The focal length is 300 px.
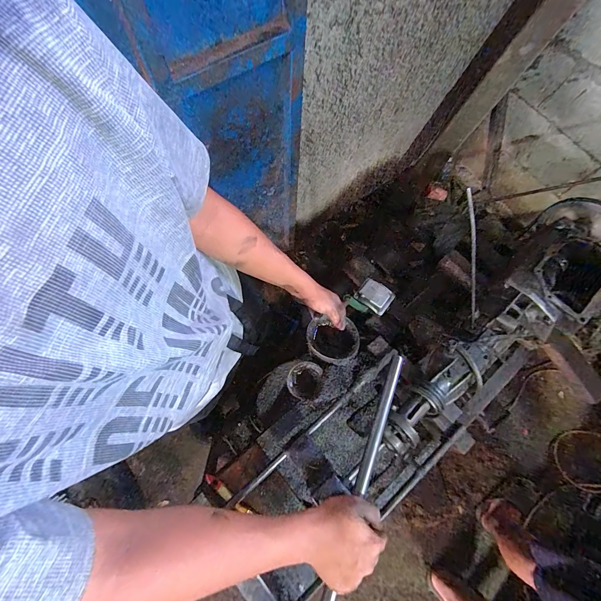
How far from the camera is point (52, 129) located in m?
0.199

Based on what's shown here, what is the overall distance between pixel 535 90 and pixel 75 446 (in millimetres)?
1730

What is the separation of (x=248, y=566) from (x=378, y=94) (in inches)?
47.13

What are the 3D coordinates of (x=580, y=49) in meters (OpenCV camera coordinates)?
(0.954, -0.855, 1.036)

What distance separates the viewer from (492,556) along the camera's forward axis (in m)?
1.139

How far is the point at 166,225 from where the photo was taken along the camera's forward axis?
309mm

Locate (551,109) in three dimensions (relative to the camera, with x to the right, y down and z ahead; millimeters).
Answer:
(980, -747, 1190)

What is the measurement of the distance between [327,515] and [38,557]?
296mm

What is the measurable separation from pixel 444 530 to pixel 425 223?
132.9cm

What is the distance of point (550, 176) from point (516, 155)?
0.552 ft

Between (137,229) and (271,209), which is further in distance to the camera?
(271,209)

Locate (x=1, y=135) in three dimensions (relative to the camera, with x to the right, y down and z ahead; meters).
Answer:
(-0.174, -0.096, 0.178)

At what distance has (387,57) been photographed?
0.875 metres

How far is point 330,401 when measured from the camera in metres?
0.649

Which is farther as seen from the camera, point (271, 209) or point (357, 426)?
point (271, 209)

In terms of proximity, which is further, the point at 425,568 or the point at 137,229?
the point at 425,568

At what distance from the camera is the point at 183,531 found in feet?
1.004

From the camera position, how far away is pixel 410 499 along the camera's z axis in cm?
122.2

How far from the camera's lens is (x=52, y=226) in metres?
0.201

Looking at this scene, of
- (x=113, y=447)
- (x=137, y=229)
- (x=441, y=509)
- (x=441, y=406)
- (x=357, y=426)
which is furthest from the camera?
(x=441, y=509)

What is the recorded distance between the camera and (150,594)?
265mm

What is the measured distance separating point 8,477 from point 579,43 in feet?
5.638

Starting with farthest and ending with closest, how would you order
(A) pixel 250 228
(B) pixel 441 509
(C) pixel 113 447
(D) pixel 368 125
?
(B) pixel 441 509 → (D) pixel 368 125 → (A) pixel 250 228 → (C) pixel 113 447
